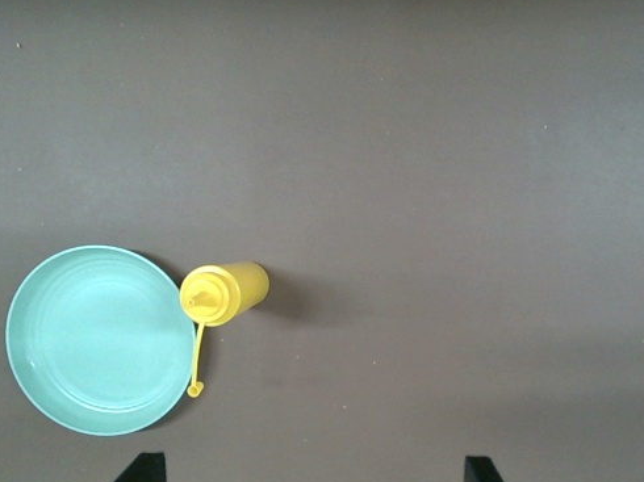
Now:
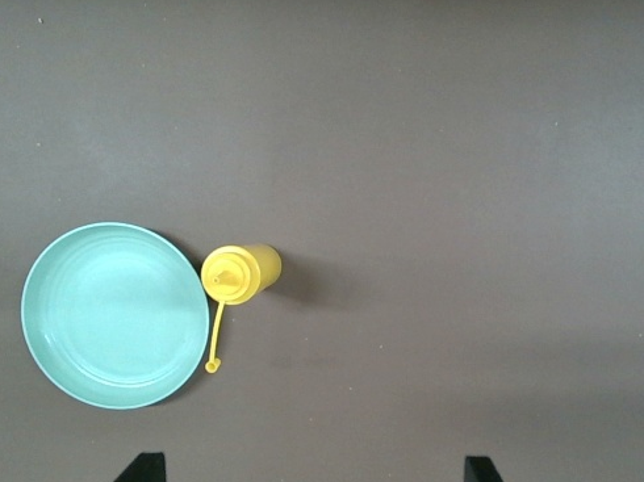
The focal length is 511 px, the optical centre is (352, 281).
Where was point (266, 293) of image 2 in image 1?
[253, 312]
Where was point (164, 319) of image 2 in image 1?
[152, 342]
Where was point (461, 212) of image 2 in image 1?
[452, 221]
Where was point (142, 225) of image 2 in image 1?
[126, 247]
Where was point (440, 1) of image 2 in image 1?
[421, 7]
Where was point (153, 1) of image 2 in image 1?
[130, 21]
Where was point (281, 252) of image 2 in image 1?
[268, 269]
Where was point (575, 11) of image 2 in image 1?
[559, 10]
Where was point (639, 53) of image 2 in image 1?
[628, 50]
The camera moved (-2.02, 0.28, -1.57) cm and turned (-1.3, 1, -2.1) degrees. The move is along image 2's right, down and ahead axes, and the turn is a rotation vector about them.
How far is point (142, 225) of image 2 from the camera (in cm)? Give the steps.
In image 1: (126, 247)
Lens distortion: small
Corrected for the turn = (126, 247) rotated by (1.3, -1, 2.1) degrees = (116, 227)
Shift in x = 116 - 142 = -26 px
Pixels from centre = 116 - 352 = -236 px
Depth = (focal length * move right - pixels from centre * move ahead) / shift = (511 * (-2.02) - (-236) * (-1.57)) / (-26) = (-1032.22 - 370.52) / (-26) = -1402.74 / (-26) = 54.0 cm
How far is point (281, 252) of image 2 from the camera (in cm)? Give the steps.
In image 1: (268, 269)
Lens distortion: small
Corrected for the turn = (268, 269) rotated by (1.3, -1, 2.1) degrees = (259, 254)
Shift in x = 259 - 281 = -22 px
Pixels from centre = 259 - 352 = -93 px
Depth = (focal length * move right - pixels from centre * move ahead) / shift = (511 * (-2.02) - (-93) * (-1.57)) / (-22) = (-1032.22 - 146.01) / (-22) = -1178.23 / (-22) = 53.6 cm
